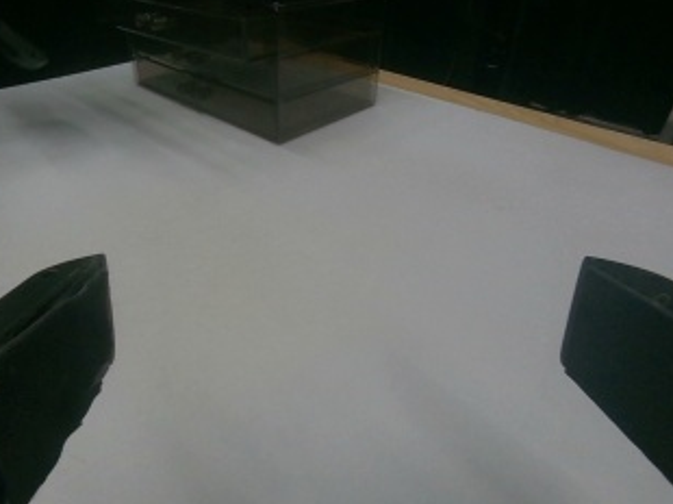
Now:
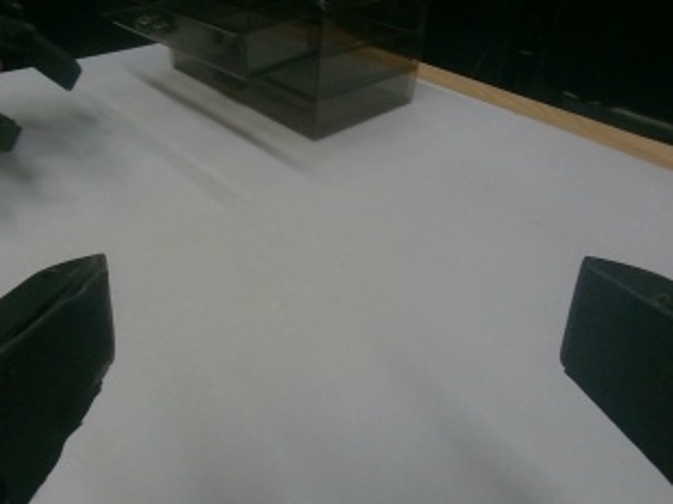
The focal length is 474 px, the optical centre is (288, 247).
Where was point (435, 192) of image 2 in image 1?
[400, 186]
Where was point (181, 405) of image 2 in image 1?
[137, 408]
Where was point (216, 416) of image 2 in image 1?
[173, 416]
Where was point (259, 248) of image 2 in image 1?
[222, 249]
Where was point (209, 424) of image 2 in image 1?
[166, 426]
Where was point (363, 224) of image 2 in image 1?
[328, 220]
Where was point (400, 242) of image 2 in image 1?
[366, 235]
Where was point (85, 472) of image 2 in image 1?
hidden
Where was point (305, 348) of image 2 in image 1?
[268, 343]
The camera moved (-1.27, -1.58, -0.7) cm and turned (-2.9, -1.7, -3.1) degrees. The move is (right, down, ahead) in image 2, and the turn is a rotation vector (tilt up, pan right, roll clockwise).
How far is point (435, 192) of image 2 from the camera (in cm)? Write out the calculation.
In image 1: (400, 186)
Lens distortion: small
Corrected for the turn = (400, 186) rotated by (2.9, 1.7, 3.1) degrees = (420, 168)
Disparity in y = 168 - 192 = -24 px
Pixels from centre = 168 - 247 = -79 px
Depth = (focal length * move down - pixels from centre * move ahead) / disparity = (474 * (-1.58) - (-79) * (-0.7)) / (-24) = (-748.92 - 55.3) / (-24) = -804.22 / (-24) = 33.5 cm
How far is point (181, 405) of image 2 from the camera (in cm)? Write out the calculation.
In image 1: (137, 408)
Lens distortion: small
Corrected for the turn = (137, 408) rotated by (2.9, 1.7, 3.1) degrees = (147, 373)
Disparity in x = 147 - 181 = -34 px
Pixels from centre = 147 - 288 = -141 px
Depth = (focal length * move right - pixels from centre * move ahead) / disparity = (474 * (-1.27) - (-141) * (-0.7)) / (-34) = (-601.98 - 98.7) / (-34) = -700.68 / (-34) = 20.6 cm
